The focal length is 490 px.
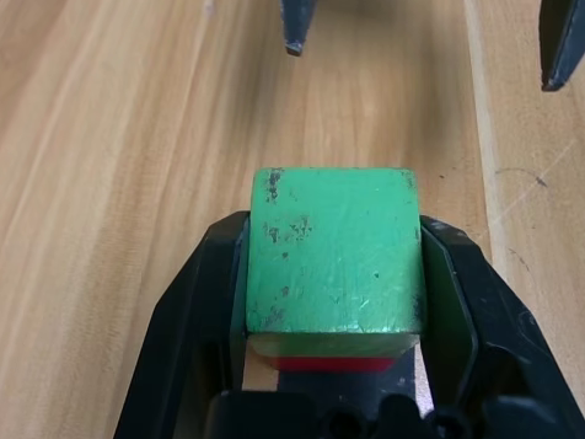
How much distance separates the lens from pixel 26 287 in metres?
0.192

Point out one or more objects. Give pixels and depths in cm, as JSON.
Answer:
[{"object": "green block", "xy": [332, 261], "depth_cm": 10.6}]

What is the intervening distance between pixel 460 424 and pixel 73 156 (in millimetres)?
207

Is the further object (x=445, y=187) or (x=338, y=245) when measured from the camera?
(x=445, y=187)

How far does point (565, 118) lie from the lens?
0.741 feet

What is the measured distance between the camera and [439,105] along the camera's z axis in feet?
0.758

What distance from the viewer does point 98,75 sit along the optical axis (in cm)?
24.4

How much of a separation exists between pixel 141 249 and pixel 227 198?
0.135 feet

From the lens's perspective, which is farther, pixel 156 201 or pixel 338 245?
pixel 156 201

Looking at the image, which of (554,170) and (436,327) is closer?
(436,327)

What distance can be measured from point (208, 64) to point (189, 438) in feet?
0.688

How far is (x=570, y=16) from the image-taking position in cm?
12.7

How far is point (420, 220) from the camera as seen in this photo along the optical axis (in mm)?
114

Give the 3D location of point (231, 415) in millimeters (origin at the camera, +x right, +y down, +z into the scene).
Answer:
(-8, 25, 62)

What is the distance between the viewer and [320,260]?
10.6 cm

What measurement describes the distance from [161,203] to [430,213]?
115 millimetres

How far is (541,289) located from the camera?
0.614ft

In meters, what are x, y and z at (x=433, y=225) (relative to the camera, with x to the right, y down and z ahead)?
(0.032, 0.001, 0.111)
